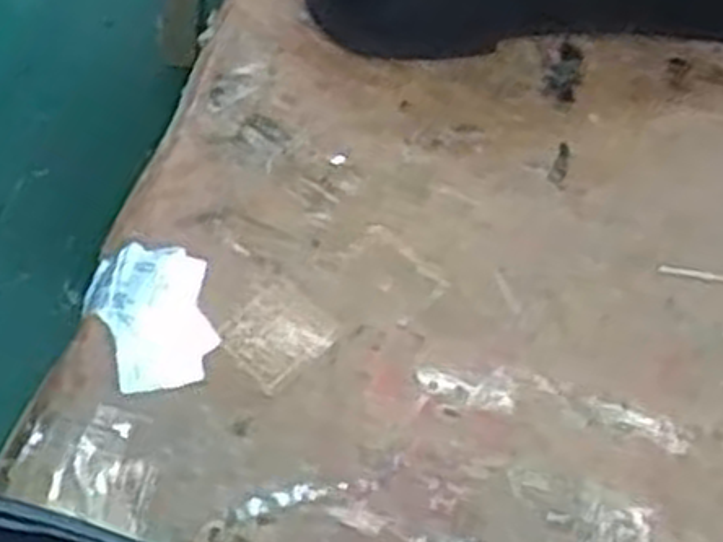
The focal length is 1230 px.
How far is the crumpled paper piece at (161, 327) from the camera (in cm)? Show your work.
Edges: (139, 242), (139, 394)
Real size ≈ 3.8 cm
Size in pixels = 394 - 242 = 152 px
Distance from the camera = focal length · real size / size in pixels = 1230 · 3.8 / 152 = 30.8 cm
